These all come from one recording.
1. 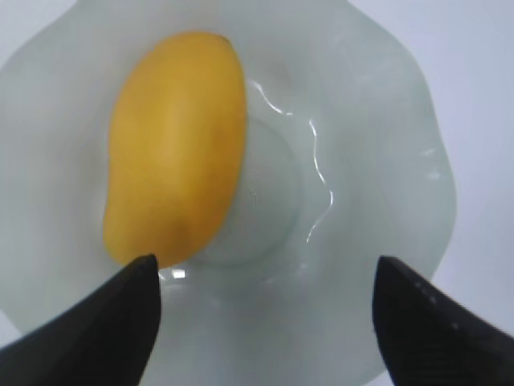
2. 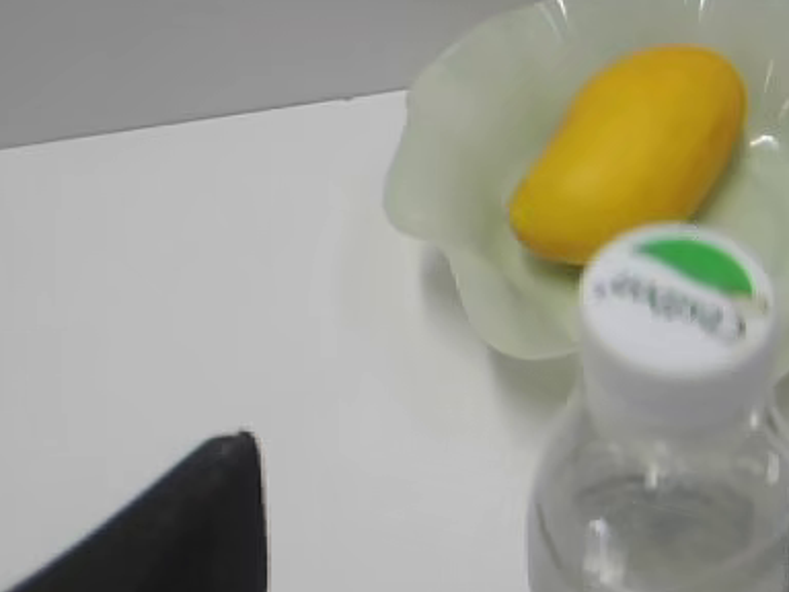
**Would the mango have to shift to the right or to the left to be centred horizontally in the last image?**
Left.

